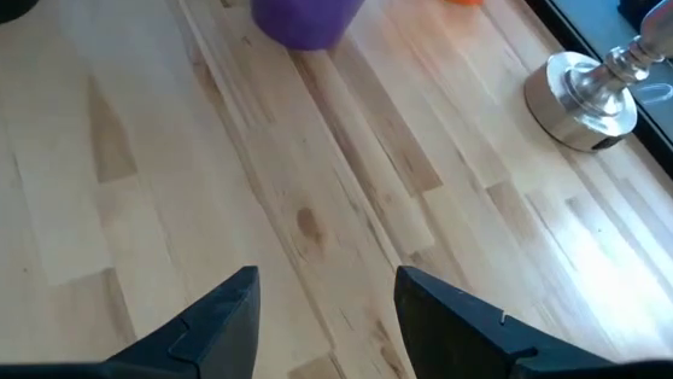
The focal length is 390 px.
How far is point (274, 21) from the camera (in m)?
0.40
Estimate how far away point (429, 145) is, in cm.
41.3
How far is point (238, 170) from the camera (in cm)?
34.6
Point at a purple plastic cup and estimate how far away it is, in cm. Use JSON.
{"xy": [304, 22], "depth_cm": 38.8}
